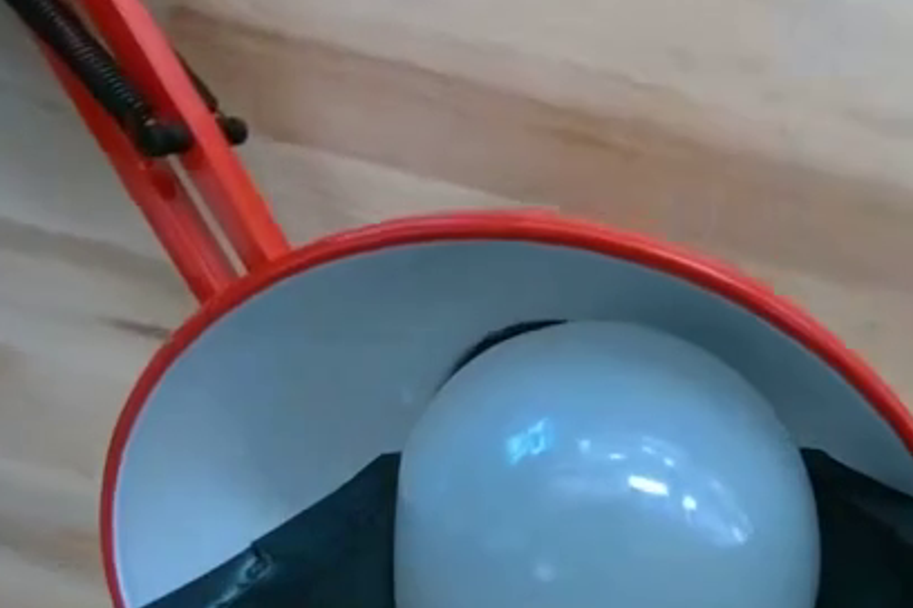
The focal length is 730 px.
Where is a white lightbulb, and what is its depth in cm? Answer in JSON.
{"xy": [591, 481], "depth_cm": 8.6}
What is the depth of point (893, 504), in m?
0.084
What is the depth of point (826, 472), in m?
0.095
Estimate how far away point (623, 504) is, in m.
0.085
